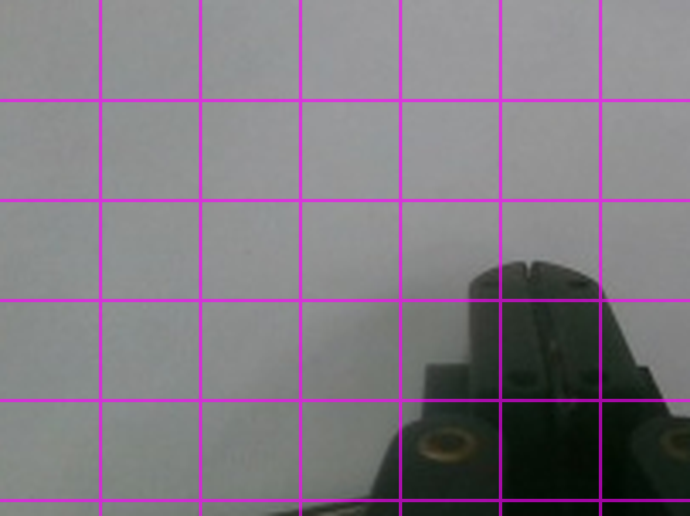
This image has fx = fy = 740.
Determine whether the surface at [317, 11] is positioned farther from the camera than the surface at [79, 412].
yes

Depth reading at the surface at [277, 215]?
Judging by eye, the surface at [277, 215] is 118 mm from the camera.

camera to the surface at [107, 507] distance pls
The surface at [107, 507] appears at a camera distance of 100 mm.

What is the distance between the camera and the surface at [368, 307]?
From where the picture was taken, the surface at [368, 307] is about 113 mm away.

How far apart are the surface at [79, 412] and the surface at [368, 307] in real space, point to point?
As the crow flies, the surface at [79, 412] to the surface at [368, 307] is 42 mm.

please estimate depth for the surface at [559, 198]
The estimated depth of the surface at [559, 198] from the camera is 122 mm.

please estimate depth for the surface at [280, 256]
The distance from the camera to the surface at [280, 256] is 115 mm.

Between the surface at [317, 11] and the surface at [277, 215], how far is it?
The surface at [277, 215] and the surface at [317, 11] sit about 40 mm from each other.

